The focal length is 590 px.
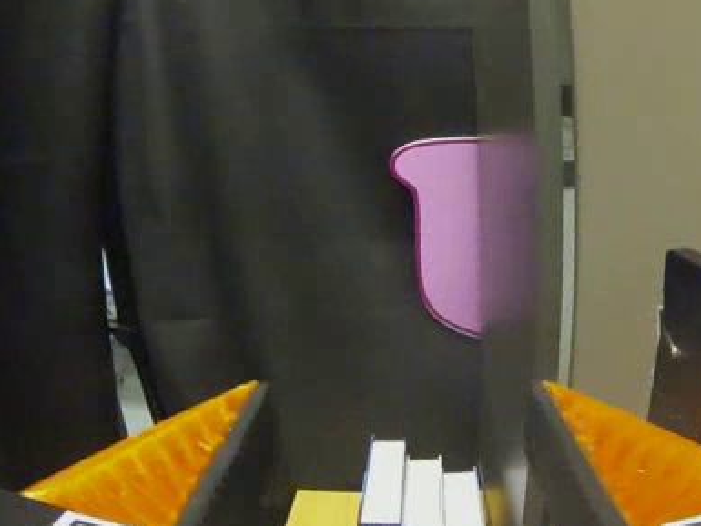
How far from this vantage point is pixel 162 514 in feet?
0.307

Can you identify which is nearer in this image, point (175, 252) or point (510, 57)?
point (510, 57)

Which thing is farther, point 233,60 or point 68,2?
point 233,60

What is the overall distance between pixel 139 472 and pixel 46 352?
0.467m

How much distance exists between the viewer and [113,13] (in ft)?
1.772

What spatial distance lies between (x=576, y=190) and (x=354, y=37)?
0.412 meters

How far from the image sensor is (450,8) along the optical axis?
57.4cm

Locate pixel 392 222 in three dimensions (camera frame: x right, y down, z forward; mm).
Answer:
(49, -53, 680)

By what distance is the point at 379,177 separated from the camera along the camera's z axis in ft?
2.173

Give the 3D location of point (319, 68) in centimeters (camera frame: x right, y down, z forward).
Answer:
(-3.8, -24.7, 62.2)

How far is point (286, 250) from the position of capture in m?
0.692

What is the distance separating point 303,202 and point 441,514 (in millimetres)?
413

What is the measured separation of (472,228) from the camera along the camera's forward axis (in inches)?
26.06

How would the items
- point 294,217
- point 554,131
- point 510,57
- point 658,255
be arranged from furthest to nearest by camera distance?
point 294,217 > point 510,57 > point 554,131 > point 658,255

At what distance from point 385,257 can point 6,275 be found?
0.421 metres

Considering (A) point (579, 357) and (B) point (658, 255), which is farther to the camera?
(A) point (579, 357)

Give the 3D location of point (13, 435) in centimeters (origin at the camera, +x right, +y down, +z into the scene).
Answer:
(-29.8, 19.3, 44.2)

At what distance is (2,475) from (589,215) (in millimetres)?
513

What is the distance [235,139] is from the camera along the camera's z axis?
639mm

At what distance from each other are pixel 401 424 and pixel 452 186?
372mm

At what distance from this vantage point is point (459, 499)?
0.499m

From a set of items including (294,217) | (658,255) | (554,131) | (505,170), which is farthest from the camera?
(294,217)

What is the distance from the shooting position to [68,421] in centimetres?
52.4
